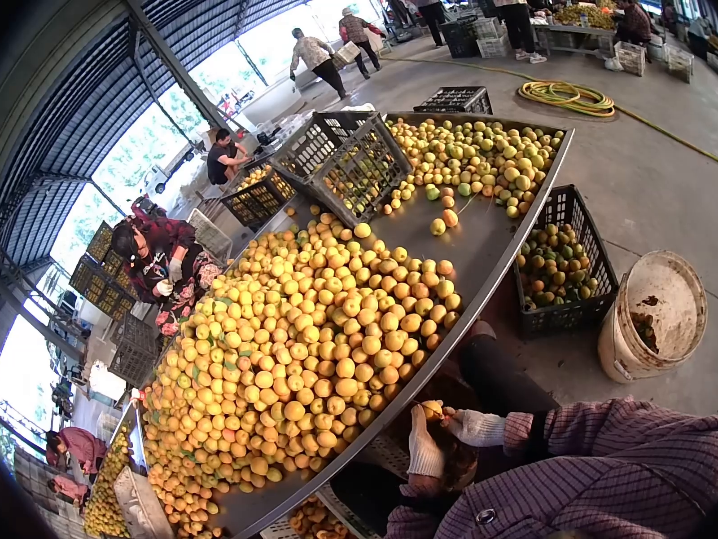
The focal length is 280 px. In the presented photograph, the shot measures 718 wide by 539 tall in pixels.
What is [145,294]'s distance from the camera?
126.0cm

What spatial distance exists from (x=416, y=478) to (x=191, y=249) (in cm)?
154.9

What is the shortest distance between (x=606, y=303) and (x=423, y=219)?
0.68 metres

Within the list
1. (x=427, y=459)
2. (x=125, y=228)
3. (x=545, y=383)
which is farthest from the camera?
(x=125, y=228)

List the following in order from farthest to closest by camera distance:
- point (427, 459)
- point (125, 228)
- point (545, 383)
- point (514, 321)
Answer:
point (125, 228) > point (514, 321) > point (545, 383) > point (427, 459)

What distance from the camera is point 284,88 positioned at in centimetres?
380.6

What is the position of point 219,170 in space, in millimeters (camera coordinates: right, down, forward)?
(-1744, -1198, 2954)

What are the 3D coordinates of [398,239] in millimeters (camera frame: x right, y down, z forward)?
(128, -96, 876)

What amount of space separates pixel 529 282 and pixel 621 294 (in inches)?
16.53

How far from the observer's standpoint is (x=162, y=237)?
1238 mm

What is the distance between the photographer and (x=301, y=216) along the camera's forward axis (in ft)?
4.14

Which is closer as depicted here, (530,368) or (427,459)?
(427,459)

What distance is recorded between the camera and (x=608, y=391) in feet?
1.85

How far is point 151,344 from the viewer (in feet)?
4.95

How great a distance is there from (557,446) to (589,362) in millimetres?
600

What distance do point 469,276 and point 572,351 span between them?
1.694 feet

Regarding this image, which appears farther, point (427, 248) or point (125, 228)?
point (125, 228)

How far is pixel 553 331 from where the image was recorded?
0.76 metres

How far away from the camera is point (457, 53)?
7.430 ft

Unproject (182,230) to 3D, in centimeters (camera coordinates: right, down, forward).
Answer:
(-102.1, -20.9, 134.5)

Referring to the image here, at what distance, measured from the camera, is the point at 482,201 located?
2.550ft

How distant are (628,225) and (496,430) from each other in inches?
43.07
